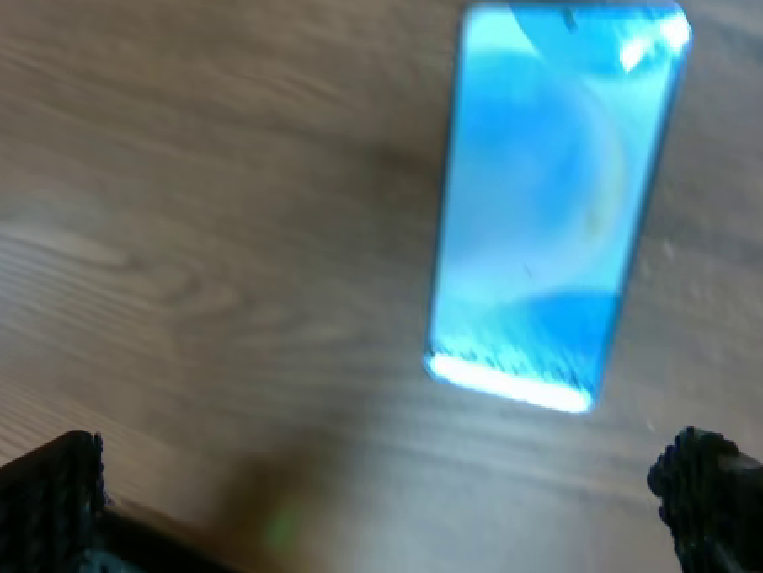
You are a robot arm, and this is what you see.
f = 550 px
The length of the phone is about 16.4 centimetres.
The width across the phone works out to 7.7 centimetres.
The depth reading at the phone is 21.2 centimetres.
